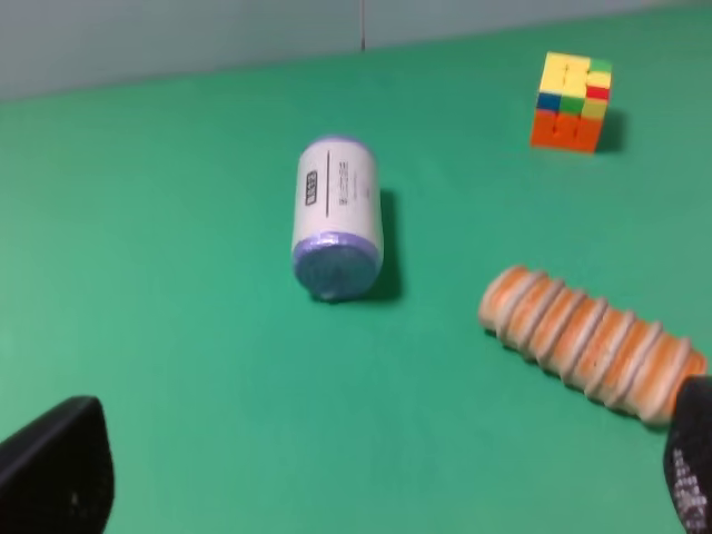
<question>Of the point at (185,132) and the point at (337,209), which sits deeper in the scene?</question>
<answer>The point at (185,132).</answer>
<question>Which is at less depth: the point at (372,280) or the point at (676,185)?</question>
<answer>The point at (372,280).</answer>
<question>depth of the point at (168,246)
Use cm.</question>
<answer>53.0 cm.</answer>
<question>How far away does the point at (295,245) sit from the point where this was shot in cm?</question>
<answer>46.5 cm.</answer>
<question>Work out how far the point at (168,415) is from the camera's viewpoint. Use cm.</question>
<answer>43.6 cm.</answer>
